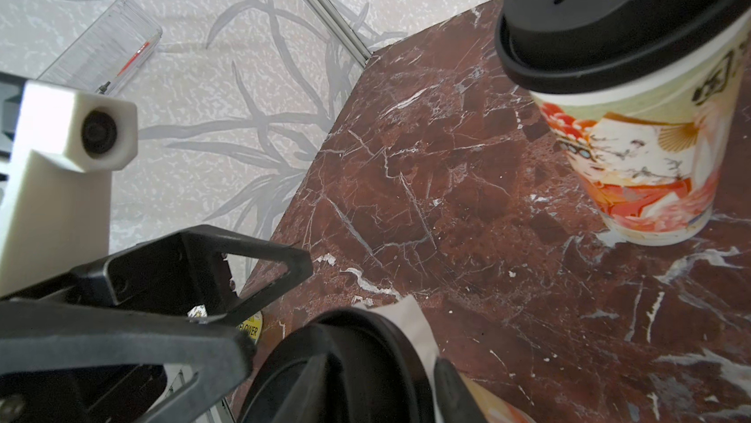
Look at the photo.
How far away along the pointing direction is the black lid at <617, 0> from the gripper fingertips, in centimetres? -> 4.9 centimetres from the fingertips.
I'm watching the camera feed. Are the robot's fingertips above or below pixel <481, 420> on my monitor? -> The robot's fingertips appear above pixel <481, 420> in the shot.
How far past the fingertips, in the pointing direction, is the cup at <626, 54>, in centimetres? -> Something like 4.8 centimetres.
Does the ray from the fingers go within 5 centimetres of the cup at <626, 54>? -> No
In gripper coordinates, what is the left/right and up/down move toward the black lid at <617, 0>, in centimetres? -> Move the gripper 7.5 centimetres right and 9.8 centimetres up.
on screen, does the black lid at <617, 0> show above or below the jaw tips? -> In the 2D image, the black lid at <617, 0> is above the jaw tips.
